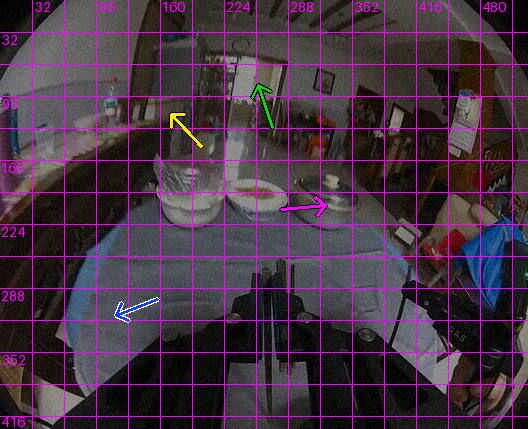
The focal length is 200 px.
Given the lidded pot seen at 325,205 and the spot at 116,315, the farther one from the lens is the lidded pot seen at 325,205.
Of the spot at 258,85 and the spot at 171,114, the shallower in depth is the spot at 171,114.
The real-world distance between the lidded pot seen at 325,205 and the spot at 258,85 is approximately 4.600m.
